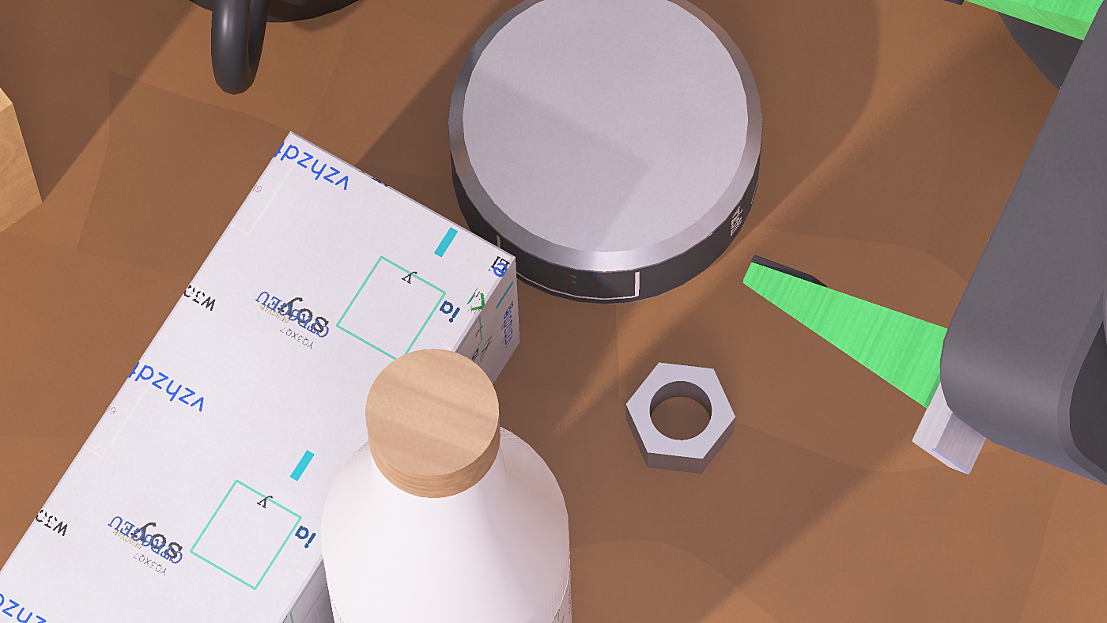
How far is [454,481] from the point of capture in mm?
1146

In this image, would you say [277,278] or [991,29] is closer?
[277,278]

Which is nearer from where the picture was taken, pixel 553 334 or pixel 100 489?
pixel 100 489

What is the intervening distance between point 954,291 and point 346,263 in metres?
0.178

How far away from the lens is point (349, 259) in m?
1.328

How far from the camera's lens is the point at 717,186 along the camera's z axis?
1.371 m

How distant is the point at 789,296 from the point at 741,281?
1.112ft

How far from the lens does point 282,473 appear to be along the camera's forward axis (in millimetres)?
1309

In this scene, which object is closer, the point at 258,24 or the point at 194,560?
the point at 194,560

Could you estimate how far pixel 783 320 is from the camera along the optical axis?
54.92 inches

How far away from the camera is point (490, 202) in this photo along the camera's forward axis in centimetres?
137.1

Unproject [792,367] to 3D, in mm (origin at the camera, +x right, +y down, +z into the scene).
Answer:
(65, 15, 1391)

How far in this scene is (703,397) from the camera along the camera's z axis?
1.380 m

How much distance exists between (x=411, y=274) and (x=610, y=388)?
8.7 cm

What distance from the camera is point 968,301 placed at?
1.012 meters

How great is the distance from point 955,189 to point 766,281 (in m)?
0.349

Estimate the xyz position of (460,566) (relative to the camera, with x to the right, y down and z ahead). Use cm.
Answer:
(-2.2, 6.0, 119.6)
